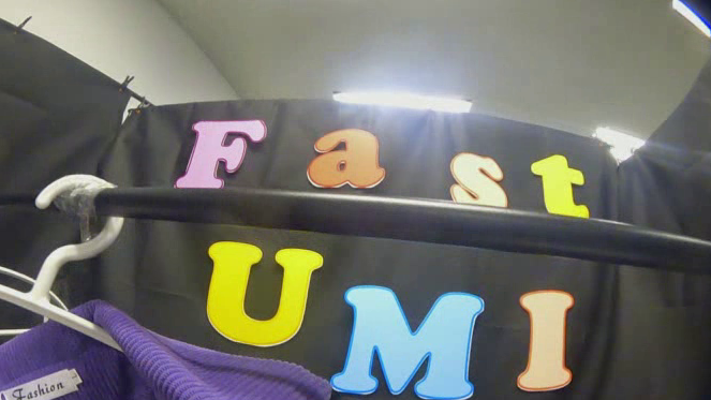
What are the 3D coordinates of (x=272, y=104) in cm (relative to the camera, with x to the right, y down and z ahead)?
(-27.4, -39.4, 116.6)

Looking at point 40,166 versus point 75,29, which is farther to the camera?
point 75,29

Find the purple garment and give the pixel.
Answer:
(187, 383)

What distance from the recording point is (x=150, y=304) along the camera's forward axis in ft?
2.662

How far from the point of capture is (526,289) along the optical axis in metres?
0.828

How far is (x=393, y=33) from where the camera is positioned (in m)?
2.338

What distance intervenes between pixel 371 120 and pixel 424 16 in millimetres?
1657

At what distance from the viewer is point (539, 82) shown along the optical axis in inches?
99.26

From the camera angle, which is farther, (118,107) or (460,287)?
(118,107)

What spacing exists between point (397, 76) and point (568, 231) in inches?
116.55

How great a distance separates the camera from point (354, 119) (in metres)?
1.120

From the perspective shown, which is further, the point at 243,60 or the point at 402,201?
the point at 243,60

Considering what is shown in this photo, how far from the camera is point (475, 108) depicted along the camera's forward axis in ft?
10.057

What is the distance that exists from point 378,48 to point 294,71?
77.3cm

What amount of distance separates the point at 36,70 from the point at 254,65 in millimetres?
2125

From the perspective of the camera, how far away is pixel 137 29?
1.575 m

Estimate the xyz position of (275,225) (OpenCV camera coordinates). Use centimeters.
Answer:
(-3.4, 1.2, 14.3)

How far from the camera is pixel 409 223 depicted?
0.439ft
